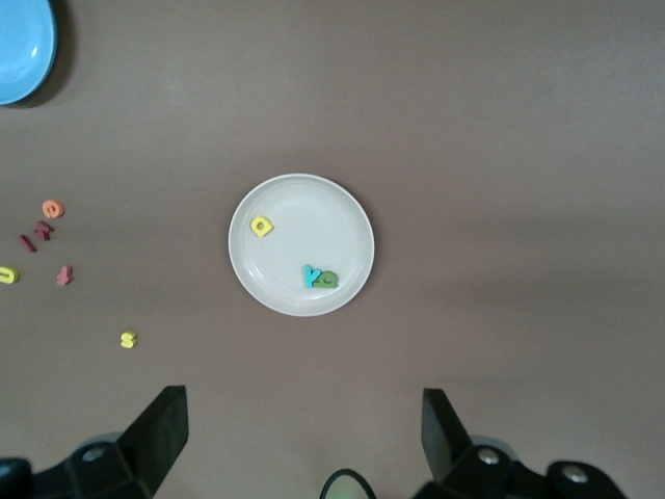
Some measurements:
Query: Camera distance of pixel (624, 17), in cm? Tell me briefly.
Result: Measured from the camera, pixel (624, 17) is 46.0 centimetres away.
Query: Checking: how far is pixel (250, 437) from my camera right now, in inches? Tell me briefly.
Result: The camera sees pixel (250, 437) at a depth of 26.1 inches.
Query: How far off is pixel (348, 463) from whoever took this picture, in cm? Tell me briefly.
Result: Pixel (348, 463) lies at roughly 66.1 centimetres from the camera.
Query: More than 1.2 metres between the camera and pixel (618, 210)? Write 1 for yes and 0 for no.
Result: 0
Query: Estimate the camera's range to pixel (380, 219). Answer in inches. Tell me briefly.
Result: Pixel (380, 219) appears at a camera distance of 21.5 inches.
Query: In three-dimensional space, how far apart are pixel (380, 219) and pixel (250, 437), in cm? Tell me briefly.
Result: A string stretched from pixel (380, 219) to pixel (250, 437) would measure 42.2 centimetres.
